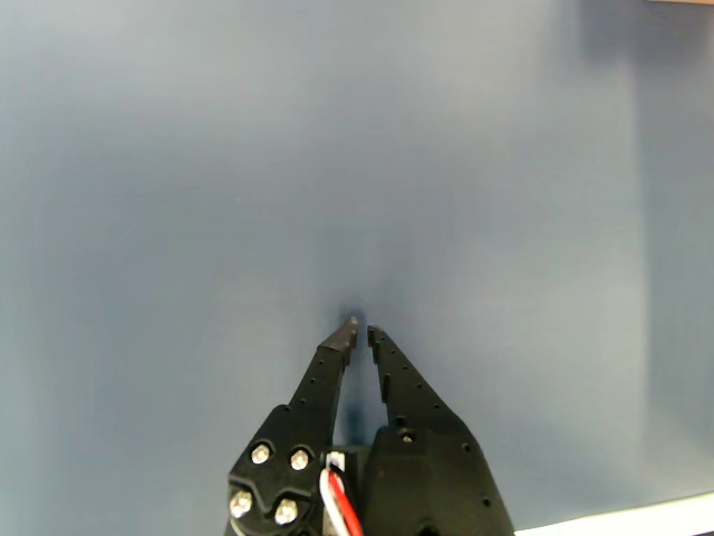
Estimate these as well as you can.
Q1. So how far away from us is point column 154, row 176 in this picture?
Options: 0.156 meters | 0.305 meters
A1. 0.156 meters

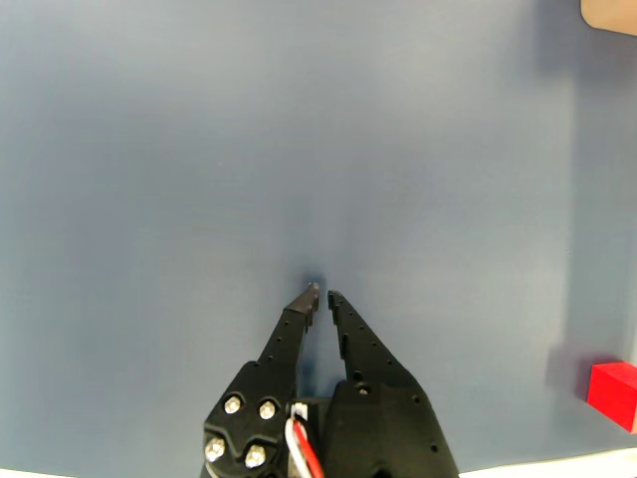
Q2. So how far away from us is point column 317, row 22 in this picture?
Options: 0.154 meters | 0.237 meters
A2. 0.154 meters

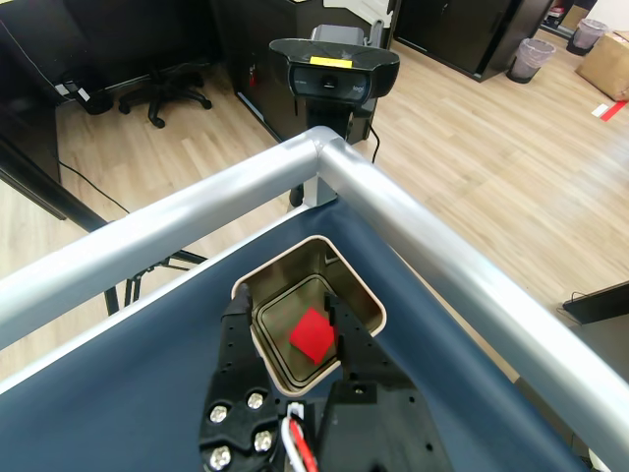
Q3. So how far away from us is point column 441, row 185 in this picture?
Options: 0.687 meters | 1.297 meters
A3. 1.297 meters

